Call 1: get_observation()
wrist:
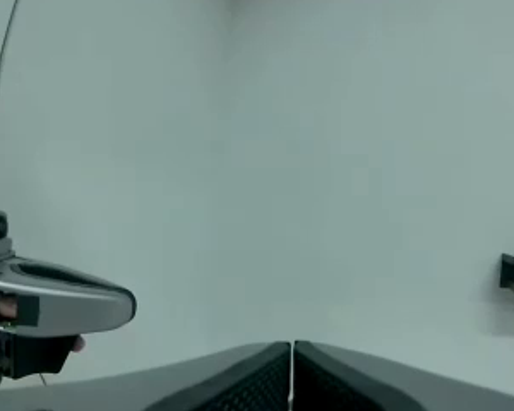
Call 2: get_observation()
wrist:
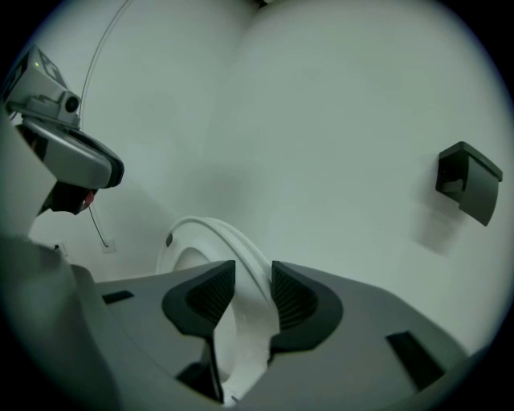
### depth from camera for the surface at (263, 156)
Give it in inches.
Looks like 17.4 in.

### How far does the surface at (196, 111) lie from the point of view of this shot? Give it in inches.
Approximately 22.9 in.

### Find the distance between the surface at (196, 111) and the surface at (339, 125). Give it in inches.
Straight line: 29.5 in.

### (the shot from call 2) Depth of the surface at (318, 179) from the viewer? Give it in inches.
It's about 12.8 in away.

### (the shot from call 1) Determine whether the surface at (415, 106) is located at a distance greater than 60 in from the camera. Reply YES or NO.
NO

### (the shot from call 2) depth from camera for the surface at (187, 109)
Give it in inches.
Its depth is about 21.4 in.

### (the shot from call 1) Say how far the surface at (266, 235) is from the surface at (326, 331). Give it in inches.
About 15.4 in, straight-line.

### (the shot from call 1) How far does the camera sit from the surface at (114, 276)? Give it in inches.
It's about 28.6 in away.

